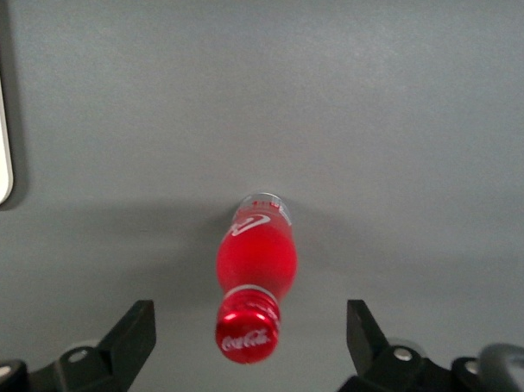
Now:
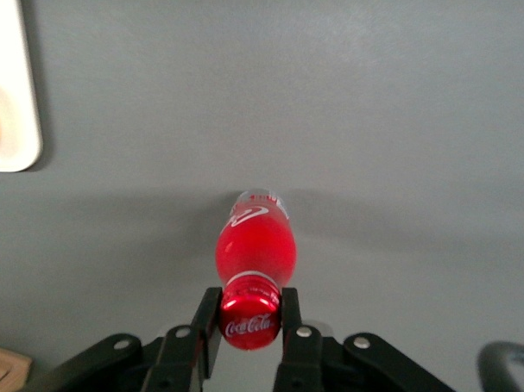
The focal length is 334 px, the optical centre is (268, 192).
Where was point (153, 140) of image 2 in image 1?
[144, 175]
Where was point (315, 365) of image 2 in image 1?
on the gripper
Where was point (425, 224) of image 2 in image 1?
[463, 275]
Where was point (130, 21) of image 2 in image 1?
[121, 40]
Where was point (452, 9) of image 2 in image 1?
[494, 28]
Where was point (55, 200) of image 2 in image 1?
[28, 244]
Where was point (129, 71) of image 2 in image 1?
[118, 97]
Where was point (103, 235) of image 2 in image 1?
[82, 286]
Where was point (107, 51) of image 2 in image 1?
[93, 73]
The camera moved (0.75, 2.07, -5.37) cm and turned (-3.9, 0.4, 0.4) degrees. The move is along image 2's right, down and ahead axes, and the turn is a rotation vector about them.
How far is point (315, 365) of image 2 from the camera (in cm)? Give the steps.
Same point in image 1: it moves with the camera, so can't triangulate
Depth by eye ≈ 8.8 cm
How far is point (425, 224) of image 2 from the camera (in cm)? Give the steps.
Same point in image 1: (463, 275)
Lens distortion: small
With the camera's turn undone = (463, 275) rotated by (3.9, -0.4, -0.4) degrees = (458, 250)
Parallax in x = 458 − 425 = 33 px
Pixels from centre = 458 − 268 = 190 px
Depth = (focal length × move right − pixels from centre × move ahead) ÷ parallax = (334 × 0.75 − 190 × (-5.37)) ÷ 33 = (250.5 − (-1020.3)) ÷ 33 = 1270.8 ÷ 33 = 38.5 cm
